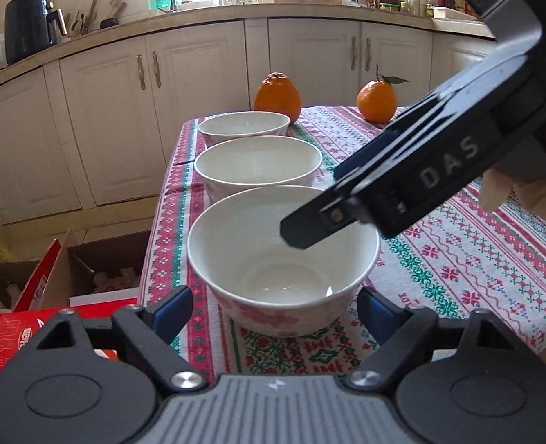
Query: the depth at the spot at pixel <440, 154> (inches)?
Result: 3.1 inches
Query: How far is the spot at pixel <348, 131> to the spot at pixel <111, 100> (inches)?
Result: 38.4 inches
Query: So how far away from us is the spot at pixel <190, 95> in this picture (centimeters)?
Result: 107.3 centimeters
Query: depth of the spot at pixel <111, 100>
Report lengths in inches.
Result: 39.6 inches
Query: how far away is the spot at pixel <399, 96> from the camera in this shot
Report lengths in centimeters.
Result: 121.9 centimeters
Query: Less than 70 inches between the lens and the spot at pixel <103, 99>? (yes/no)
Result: yes
